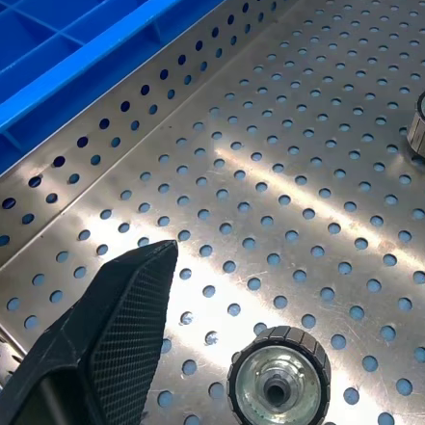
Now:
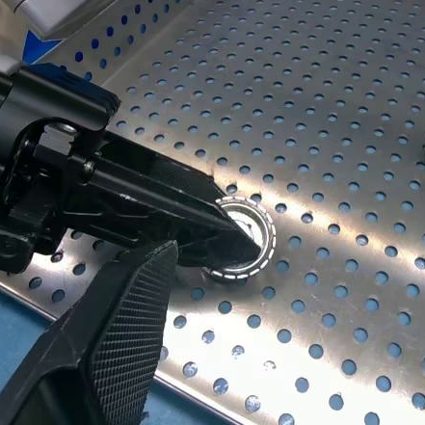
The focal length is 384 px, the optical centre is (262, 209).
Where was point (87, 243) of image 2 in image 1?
hidden
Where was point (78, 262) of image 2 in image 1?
hidden
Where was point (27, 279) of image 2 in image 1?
hidden
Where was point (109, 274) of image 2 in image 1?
on the gripper
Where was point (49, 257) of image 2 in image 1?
hidden
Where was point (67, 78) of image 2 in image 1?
moved
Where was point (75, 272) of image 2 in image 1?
hidden
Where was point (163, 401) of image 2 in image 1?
out of view
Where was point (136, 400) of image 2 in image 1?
on the gripper
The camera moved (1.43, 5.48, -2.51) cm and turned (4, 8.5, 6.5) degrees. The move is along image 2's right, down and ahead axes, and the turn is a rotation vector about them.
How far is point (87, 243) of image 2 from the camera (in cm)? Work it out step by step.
Same point in image 1: hidden, so can't triangulate
Depth by eye ≈ 19.3 cm
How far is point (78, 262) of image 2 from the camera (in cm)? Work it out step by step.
Same point in image 1: hidden, so can't triangulate
Depth by eye ≈ 18.7 cm
